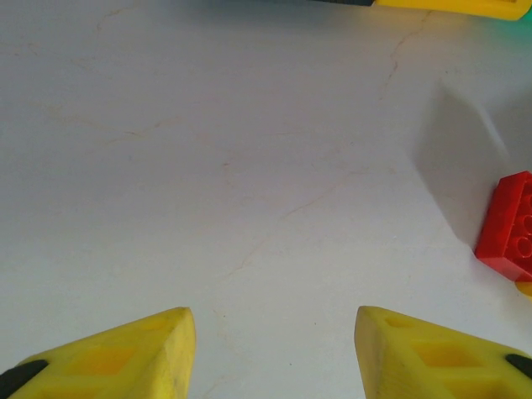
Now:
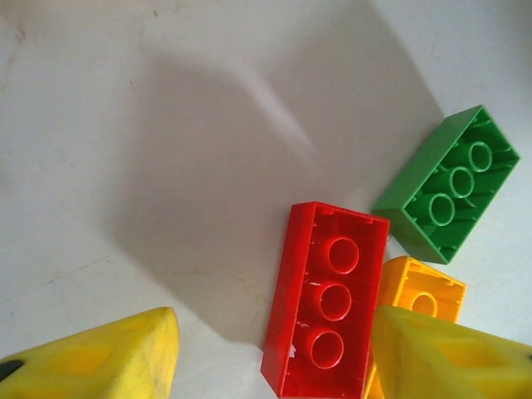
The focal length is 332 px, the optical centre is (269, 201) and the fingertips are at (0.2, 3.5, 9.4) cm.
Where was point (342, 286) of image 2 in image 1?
out of view
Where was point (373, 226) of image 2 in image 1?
out of view
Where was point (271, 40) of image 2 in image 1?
[495, 97]
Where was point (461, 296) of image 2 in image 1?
out of view
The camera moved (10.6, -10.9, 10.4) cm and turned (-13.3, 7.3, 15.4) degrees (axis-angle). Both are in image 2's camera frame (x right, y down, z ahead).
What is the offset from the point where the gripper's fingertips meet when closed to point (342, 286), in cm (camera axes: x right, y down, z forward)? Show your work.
Same point in image 1: out of view, so can't triangulate
Depth by eye ≈ 11.3 cm
Right of the camera = (x − centre x) × depth / focal length = (342 − 269) × 11.3 / 332 = 2.5 cm
Down from the camera = (y − centre y) × depth / focal length = (286 − 201) × 11.3 / 332 = 2.9 cm
From the fingertips = (right, down, depth) − fingertips = (2.5, 2.9, 11.3) − (0.2, 3.5, 9.4) = (2.3, -0.6, 1.9) cm
Is that point where the fingertips would close? no
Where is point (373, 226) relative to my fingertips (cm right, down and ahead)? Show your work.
Same point in image 1: out of view, so can't triangulate
Depth by eye ≈ 11.9 cm
Right of the camera = (x − centre x) × depth / focal length = (373 − 269) × 11.9 / 332 = 3.7 cm
Down from the camera = (y − centre y) × depth / focal length = (226 − 201) × 11.9 / 332 = 0.9 cm
From the fingertips = (right, down, depth) − fingertips = (3.7, 0.9, 11.9) − (0.2, 3.5, 9.4) = (3.5, -2.6, 2.5) cm
Is that point where the fingertips would close? no
